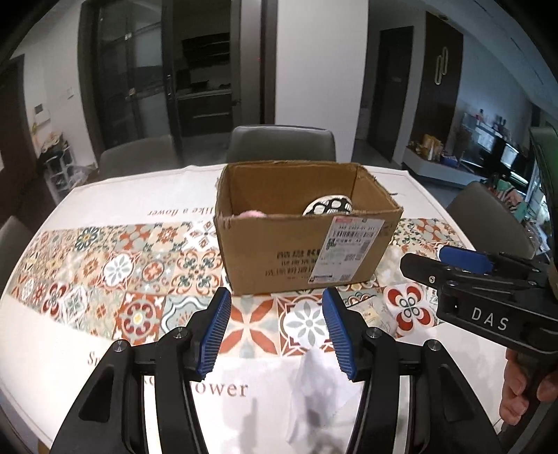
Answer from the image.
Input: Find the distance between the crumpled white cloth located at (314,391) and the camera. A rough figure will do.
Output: 0.22 metres
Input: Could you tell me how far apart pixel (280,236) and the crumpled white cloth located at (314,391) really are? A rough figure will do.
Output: 0.20 metres
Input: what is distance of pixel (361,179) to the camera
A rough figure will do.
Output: 0.34 metres
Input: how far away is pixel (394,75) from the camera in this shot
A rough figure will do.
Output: 2.00 metres
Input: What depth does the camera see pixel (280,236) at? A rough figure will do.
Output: 0.24 metres
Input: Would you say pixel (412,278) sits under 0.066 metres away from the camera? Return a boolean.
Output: false
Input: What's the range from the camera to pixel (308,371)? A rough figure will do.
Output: 0.24 metres
